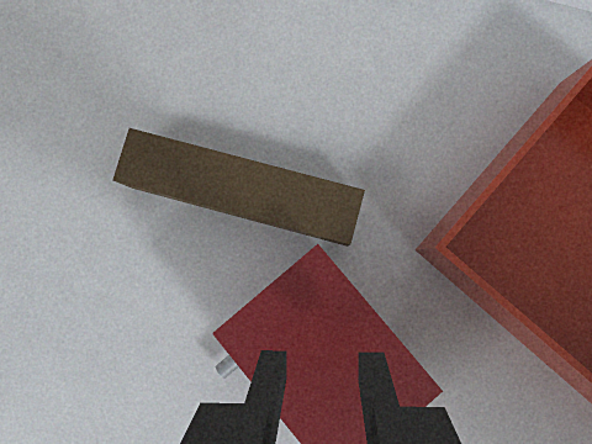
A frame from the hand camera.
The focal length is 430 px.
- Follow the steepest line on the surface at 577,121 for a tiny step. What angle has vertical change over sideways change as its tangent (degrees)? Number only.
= 0
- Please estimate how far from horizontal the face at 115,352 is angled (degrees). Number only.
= 0
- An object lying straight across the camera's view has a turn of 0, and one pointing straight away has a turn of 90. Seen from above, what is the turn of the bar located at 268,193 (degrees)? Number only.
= 15
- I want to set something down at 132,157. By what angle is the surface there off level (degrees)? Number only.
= 0
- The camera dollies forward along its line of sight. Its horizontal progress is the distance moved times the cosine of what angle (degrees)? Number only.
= 84
